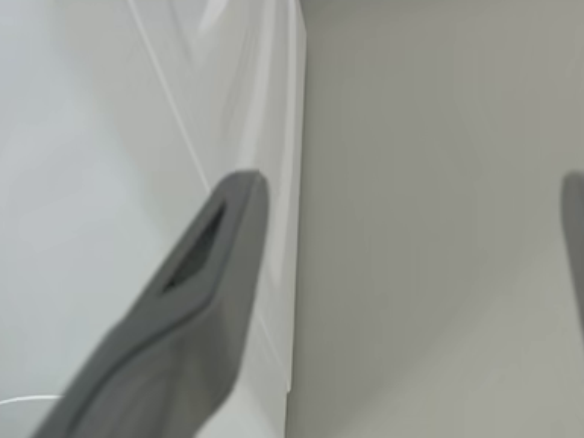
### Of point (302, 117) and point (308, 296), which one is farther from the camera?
Point (302, 117), by depth.

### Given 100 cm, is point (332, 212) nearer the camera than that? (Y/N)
Y

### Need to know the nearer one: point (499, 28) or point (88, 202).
That's point (88, 202).

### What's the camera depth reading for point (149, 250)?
Depth: 33 cm.

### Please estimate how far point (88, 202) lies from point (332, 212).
I get 37 cm.

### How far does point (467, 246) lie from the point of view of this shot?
Roughly 61 cm from the viewpoint.

